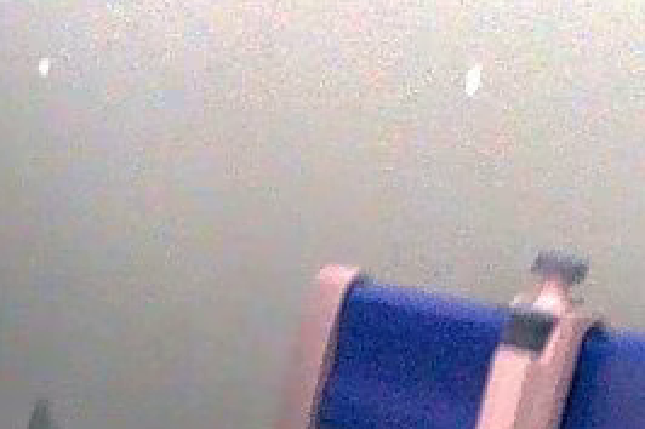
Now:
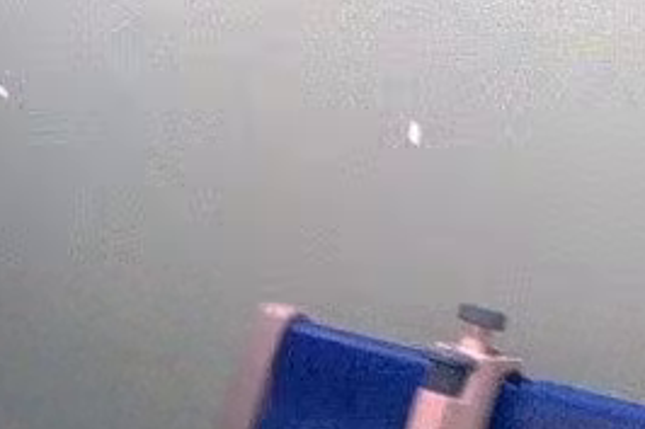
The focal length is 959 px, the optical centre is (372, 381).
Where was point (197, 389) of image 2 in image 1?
[257, 361]
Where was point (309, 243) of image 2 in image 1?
[366, 203]
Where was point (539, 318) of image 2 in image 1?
[624, 262]
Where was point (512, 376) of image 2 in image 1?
[595, 329]
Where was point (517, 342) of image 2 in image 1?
[600, 291]
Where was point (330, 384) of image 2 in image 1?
[398, 347]
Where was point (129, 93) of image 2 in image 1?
[173, 59]
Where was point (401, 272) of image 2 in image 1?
[464, 228]
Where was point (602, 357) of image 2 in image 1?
out of view
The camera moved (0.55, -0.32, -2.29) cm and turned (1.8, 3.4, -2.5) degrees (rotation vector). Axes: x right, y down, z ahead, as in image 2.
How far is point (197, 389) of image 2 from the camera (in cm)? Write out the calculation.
Match in image 1: (257, 361)
Lens distortion: small
With the camera's turn undone = (257, 361) rotated by (-1.8, -3.4, 2.5) degrees = (199, 385)
Shift in y = 385 - 389 = -4 px, too small to triangulate
Depth ≈ 66.1 cm
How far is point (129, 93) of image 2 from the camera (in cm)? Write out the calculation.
Match in image 1: (173, 59)
Lens distortion: small
With the camera's turn undone = (173, 59) rotated by (-1.8, -3.4, 2.5) degrees = (129, 78)
Shift in y = 78 - 93 = -15 px
Pixels from centre = 78 - 381 = -303 px
Depth = (focal length · move down - pixels from centre · move ahead) / shift = (959 · (-0.32) - (-303) · (-2.29)) / (-15) = (-306.88 - 693.87) / (-15) = -1000.75 / (-15) = 66.7 cm
